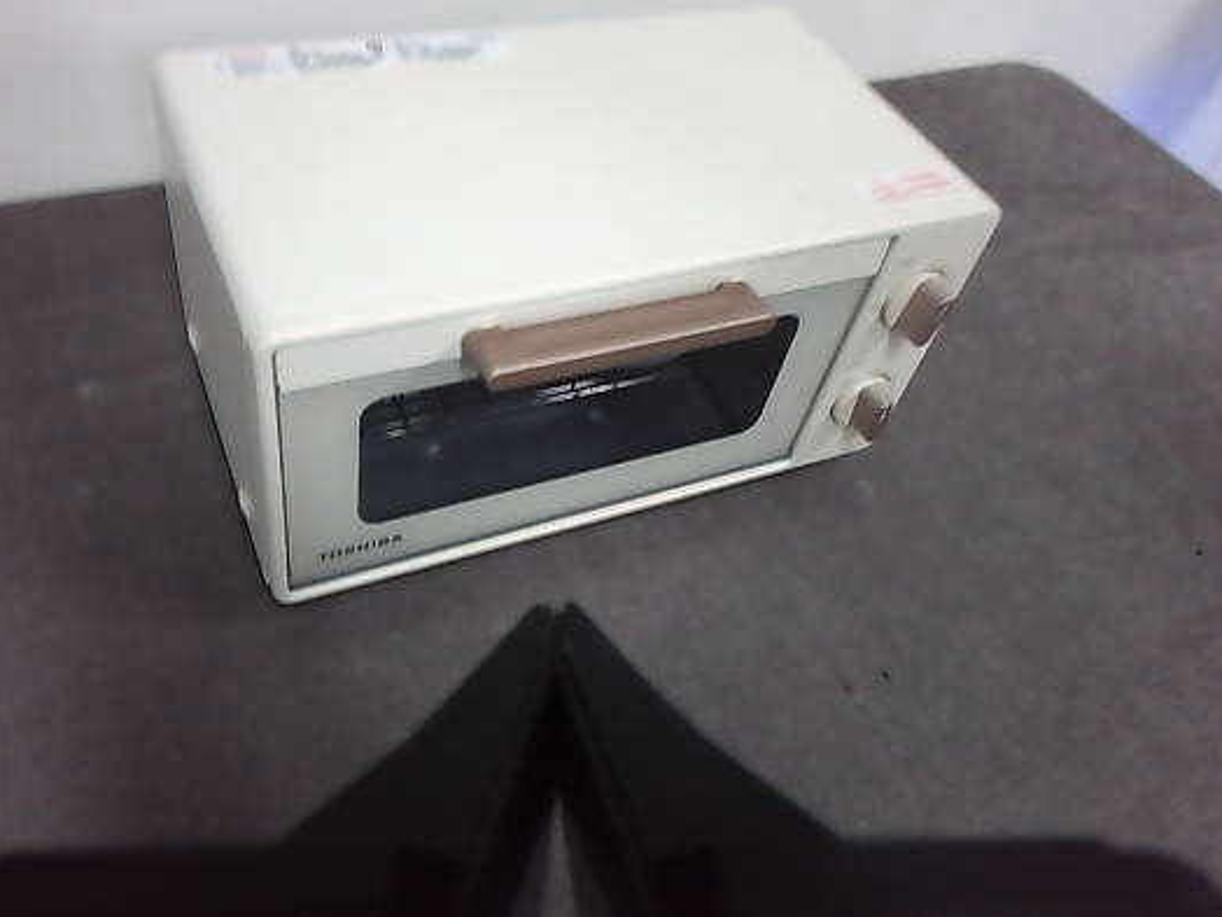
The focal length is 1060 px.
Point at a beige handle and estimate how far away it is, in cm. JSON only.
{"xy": [565, 348], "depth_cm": 42.2}
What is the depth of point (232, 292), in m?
0.407
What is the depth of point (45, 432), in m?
0.598
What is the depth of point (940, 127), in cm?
97.4
